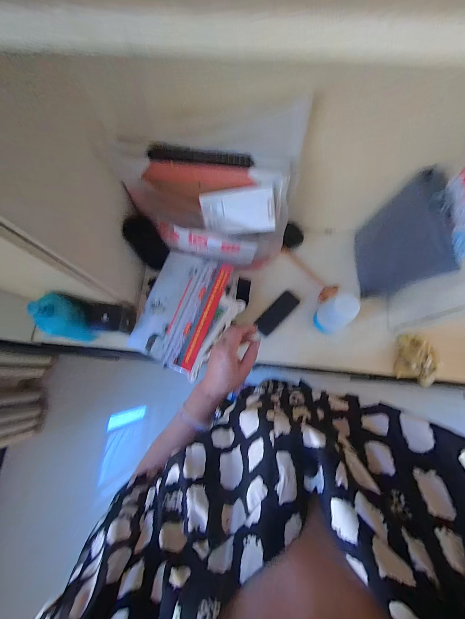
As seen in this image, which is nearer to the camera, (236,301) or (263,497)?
(263,497)

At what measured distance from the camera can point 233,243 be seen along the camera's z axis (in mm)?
609

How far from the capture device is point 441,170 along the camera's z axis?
0.52 m

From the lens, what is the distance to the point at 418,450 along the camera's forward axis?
0.585 feet

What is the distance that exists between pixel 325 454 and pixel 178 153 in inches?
24.02

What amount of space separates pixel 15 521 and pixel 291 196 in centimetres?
199.0

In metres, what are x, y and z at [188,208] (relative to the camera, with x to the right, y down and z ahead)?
(-0.110, -0.250, 0.603)

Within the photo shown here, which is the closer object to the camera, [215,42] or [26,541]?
[215,42]

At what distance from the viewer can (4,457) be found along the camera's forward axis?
1.19 m

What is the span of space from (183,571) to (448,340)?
82.5 cm

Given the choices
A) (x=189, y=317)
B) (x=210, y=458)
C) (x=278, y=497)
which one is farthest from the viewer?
(x=189, y=317)

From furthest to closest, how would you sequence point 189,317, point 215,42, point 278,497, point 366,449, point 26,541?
point 26,541 > point 189,317 > point 366,449 > point 278,497 > point 215,42

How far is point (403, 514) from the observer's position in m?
0.15

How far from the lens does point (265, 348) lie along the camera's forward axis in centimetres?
68.9

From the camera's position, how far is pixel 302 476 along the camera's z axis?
0.18m

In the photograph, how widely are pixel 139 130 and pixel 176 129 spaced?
2.97 inches

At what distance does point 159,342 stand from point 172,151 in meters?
0.46

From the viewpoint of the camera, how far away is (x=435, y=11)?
1.054ft

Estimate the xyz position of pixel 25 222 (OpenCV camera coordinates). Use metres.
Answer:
(-0.331, -0.140, 0.392)

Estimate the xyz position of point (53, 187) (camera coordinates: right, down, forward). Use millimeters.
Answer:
(-319, -217, 434)

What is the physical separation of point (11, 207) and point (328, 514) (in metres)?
0.53

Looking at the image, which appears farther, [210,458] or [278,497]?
[210,458]

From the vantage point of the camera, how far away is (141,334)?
2.230 ft
